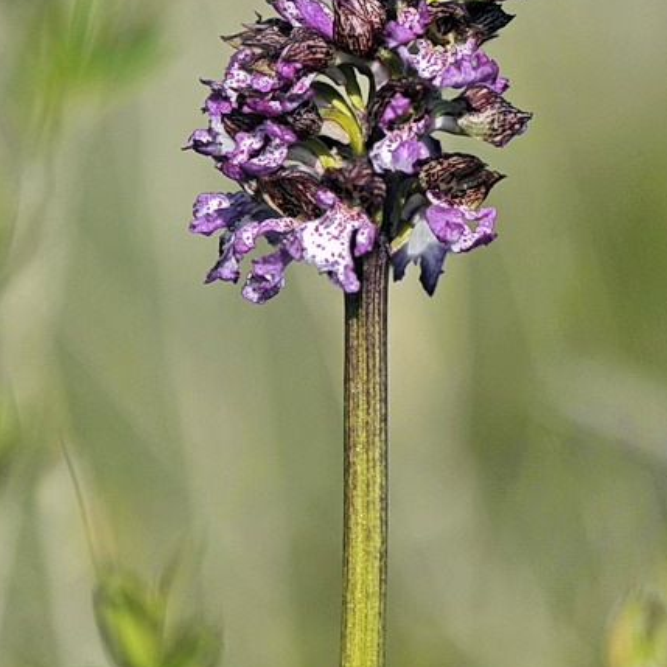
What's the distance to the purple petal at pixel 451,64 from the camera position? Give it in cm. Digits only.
38.9

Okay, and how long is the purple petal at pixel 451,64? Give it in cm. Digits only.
1.7

